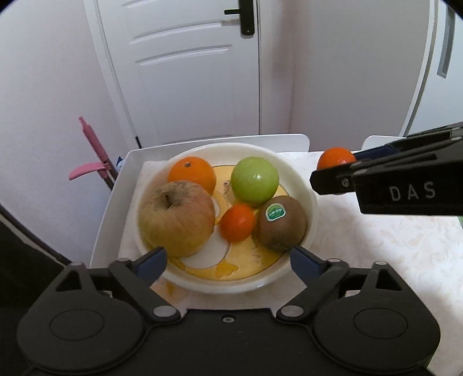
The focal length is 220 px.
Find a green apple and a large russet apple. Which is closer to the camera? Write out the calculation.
Green apple: pixel (254, 180), depth ≈ 22.1 cm
Large russet apple: pixel (176, 216), depth ≈ 17.3 cm
Compare the depths: 17.3 < 22.1
Closer: large russet apple
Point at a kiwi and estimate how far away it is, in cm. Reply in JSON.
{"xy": [282, 219], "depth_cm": 19.3}
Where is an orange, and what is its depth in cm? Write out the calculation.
Location: (193, 169)
Opposite edges: (173, 166), (215, 179)
Apparent size = √((215 − 173)² + (179 − 166)²) = 44 px
Physical size ≈ 5.2 cm
Distance = focal length × physical size ÷ apparent size = 220 × 5.2 ÷ 44 = 26.0 cm
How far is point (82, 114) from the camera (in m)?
0.74
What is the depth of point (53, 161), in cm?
57.1
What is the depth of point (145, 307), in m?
0.06
